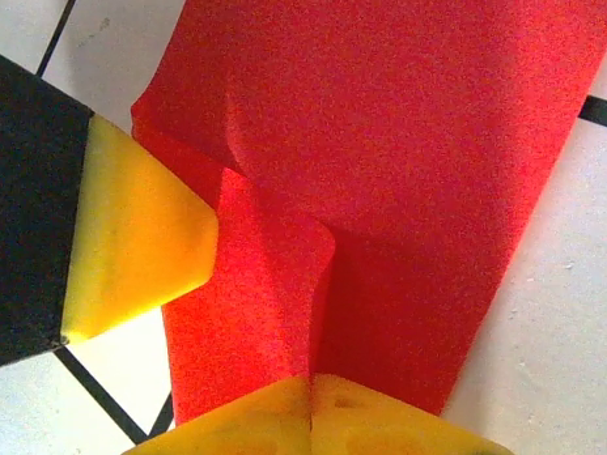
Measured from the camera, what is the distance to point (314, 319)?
99 millimetres

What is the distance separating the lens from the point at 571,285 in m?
0.08

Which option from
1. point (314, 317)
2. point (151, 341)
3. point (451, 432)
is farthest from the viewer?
point (151, 341)

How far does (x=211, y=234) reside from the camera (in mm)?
108

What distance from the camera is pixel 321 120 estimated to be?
105 mm

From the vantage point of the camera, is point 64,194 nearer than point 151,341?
Yes

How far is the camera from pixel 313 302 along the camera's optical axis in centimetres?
9.9

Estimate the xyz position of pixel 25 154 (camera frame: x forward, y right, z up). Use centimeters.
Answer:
(7.4, -4.0, 1.0)

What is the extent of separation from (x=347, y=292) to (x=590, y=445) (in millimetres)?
44

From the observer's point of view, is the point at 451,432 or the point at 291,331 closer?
the point at 451,432

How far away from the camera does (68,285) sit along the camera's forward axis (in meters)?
0.08

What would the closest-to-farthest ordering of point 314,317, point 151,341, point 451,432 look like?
1. point 451,432
2. point 314,317
3. point 151,341

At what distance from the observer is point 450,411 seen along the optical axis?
3.39 inches

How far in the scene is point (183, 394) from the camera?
111 millimetres

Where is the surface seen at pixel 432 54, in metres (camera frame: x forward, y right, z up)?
(0.096, 0.024, 0.032)

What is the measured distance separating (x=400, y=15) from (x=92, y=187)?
2.60 inches

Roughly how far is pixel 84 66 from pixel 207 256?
0.08 meters

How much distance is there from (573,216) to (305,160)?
0.05 meters

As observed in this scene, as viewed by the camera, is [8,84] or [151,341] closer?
[8,84]

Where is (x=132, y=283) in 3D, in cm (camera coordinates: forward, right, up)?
(8.5, -2.8, -0.9)

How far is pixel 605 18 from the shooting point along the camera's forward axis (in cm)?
8.2

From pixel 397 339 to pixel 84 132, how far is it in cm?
6.2

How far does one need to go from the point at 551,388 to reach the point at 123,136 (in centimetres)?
7.7
